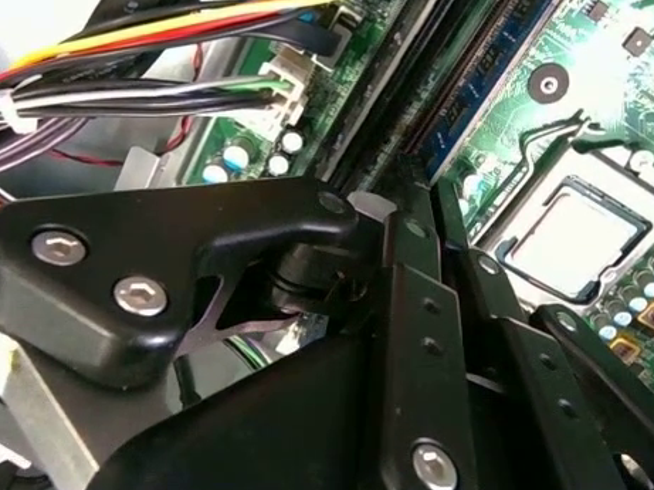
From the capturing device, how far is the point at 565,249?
180mm

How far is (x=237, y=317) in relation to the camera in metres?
0.109

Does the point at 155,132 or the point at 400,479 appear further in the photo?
the point at 155,132

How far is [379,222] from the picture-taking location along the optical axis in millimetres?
134

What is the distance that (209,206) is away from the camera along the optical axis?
10.1 cm

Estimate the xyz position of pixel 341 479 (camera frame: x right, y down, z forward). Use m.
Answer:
(0.002, 0.028, 0.068)

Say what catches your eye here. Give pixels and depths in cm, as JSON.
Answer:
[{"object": "ram", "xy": [511, 33], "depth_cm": 14.4}]

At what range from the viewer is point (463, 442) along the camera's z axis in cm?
7.1

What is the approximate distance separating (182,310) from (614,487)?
0.064 meters

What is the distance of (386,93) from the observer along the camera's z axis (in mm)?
160

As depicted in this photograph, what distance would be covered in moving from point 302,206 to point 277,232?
1.2 cm

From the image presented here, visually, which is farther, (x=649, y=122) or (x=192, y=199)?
(x=649, y=122)

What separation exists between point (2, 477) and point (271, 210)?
5.69 inches

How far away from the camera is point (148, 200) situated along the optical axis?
0.309ft

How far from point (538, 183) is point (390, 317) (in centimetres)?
10.4

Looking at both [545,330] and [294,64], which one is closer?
[545,330]

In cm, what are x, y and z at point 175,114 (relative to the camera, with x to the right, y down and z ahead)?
(-3.4, -3.0, 13.1)

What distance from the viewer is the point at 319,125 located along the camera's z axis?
6.75 inches
